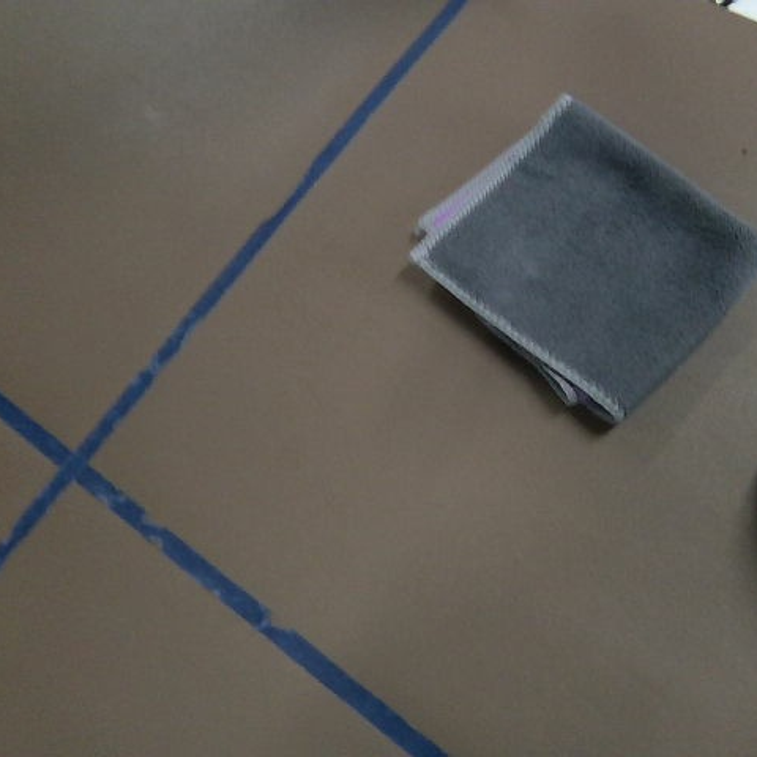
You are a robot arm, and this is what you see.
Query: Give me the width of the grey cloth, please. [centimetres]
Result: 13.0 centimetres.
